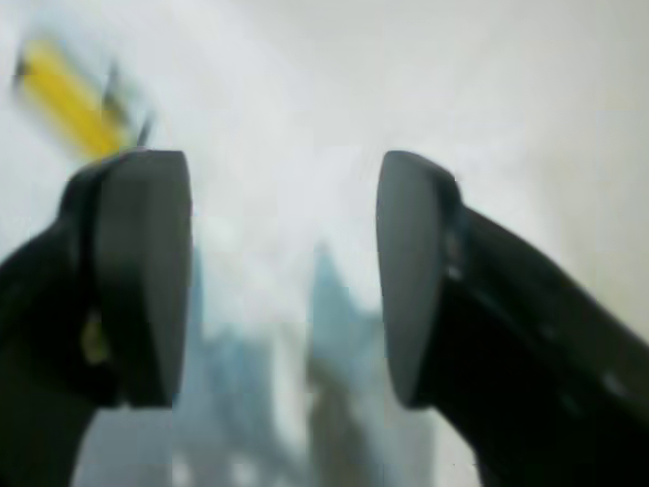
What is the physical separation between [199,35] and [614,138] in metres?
0.15

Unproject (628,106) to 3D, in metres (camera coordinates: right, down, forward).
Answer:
(0.108, -0.049, 0.214)

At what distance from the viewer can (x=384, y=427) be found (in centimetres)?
22.3

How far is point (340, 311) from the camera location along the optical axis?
0.22m

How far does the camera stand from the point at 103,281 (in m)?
0.08

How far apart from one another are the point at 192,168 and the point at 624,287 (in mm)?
162

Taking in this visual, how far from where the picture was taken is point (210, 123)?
21.5 centimetres

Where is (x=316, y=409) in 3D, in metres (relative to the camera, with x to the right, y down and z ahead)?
(-0.003, 0.060, 0.222)

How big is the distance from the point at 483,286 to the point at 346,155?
5.70 inches

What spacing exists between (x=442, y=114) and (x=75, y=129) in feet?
0.43

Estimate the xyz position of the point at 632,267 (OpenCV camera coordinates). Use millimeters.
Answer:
(111, 9, 221)

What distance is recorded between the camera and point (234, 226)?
0.22 meters

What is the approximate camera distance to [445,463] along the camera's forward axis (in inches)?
8.80

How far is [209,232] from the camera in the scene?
0.714 feet

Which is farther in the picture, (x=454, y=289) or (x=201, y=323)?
(x=201, y=323)

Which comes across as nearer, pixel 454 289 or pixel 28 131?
pixel 454 289

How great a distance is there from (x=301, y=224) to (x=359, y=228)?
0.81 inches

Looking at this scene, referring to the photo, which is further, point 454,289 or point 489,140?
point 489,140

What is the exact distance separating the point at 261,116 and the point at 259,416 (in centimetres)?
10.9

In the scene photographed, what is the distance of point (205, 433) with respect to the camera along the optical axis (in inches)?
8.78

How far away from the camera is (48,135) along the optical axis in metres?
0.21
